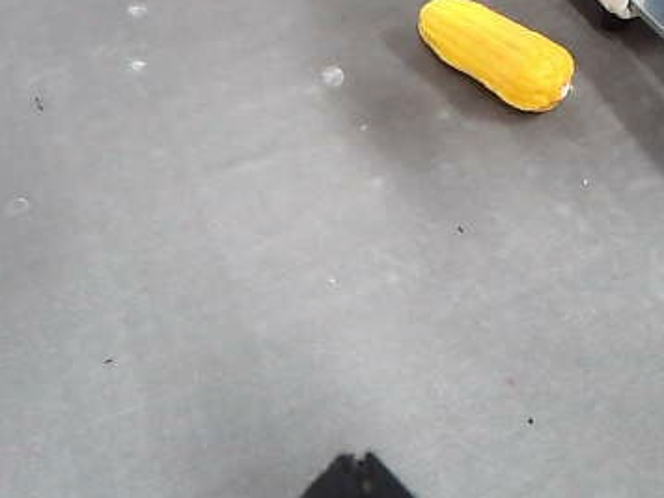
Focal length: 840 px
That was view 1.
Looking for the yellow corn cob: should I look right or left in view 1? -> Right
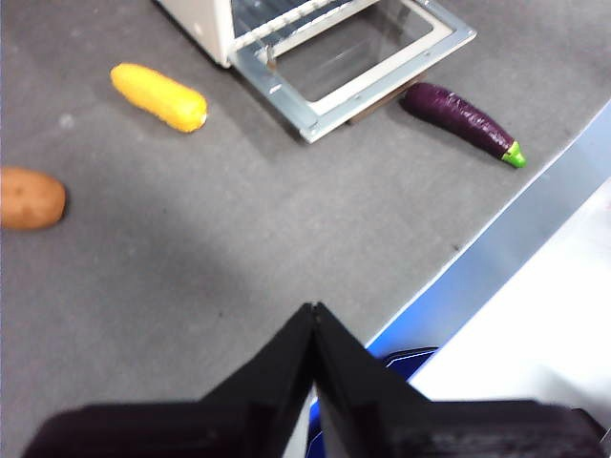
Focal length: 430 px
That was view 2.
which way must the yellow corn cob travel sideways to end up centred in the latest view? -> Right
